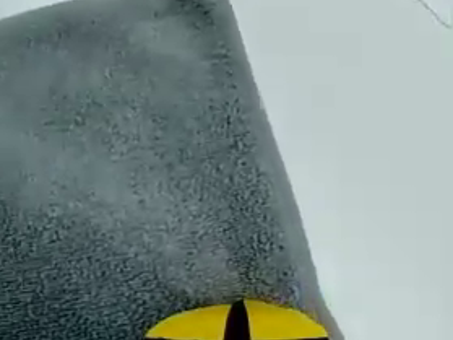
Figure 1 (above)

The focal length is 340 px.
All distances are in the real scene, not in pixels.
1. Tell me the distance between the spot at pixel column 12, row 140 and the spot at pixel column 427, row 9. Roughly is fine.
~0.28 m
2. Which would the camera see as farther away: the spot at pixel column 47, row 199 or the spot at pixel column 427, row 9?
The spot at pixel column 427, row 9
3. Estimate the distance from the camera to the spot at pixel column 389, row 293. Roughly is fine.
~0.14 m
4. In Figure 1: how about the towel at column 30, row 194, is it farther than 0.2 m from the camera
No
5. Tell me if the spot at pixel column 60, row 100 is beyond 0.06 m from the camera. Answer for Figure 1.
Yes
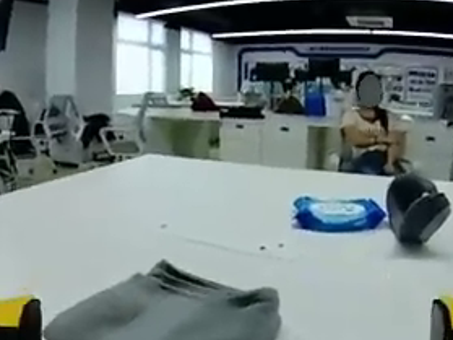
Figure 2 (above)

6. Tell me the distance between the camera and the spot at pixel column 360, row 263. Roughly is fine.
~0.49 m
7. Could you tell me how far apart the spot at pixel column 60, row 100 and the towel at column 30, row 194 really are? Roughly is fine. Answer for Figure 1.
~0.04 m
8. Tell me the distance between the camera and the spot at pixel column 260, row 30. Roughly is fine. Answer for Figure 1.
~0.17 m
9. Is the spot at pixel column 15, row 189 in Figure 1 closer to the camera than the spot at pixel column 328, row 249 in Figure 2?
Yes
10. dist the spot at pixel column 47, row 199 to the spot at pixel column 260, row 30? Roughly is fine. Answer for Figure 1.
~0.13 m
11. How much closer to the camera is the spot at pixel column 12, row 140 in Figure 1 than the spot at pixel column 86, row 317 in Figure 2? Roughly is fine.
0.19 m
